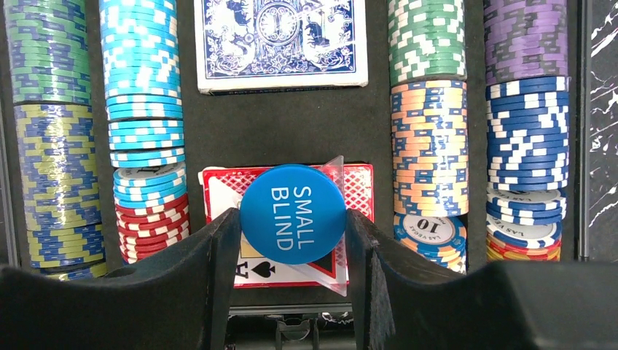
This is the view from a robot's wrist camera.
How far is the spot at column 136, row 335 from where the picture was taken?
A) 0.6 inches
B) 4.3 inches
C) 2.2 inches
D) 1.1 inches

C

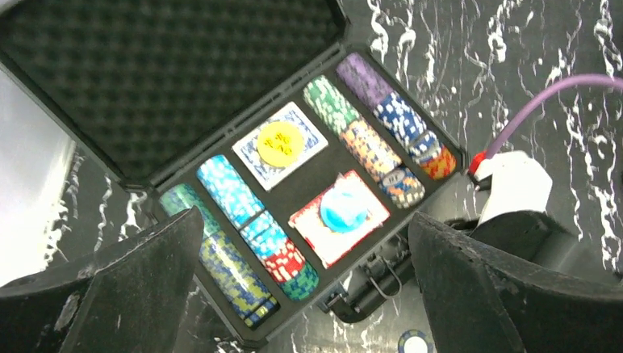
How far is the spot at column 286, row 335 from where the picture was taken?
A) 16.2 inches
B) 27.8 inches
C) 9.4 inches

A

